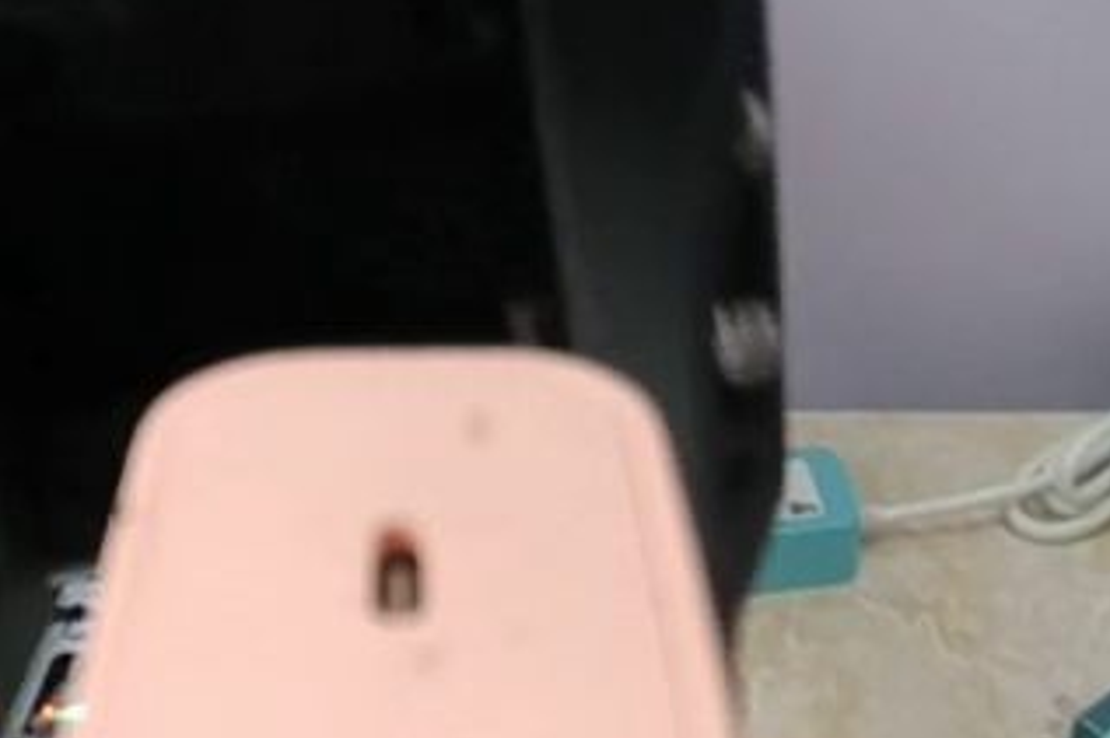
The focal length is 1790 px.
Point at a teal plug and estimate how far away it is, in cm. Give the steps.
Position in the image: (821, 522)
Endpoints: (807, 452), (807, 589)
Size in pixels = 589 - 452 = 137 px
Actual size ~ 5.5 cm
Distance = focal length * actual size / size in pixels = 1790 * 5.5 / 137 = 71.9 cm
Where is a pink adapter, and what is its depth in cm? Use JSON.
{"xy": [407, 690], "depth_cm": 7.2}
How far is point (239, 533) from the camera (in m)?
0.083
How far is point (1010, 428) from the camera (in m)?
0.743
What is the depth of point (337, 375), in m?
0.095
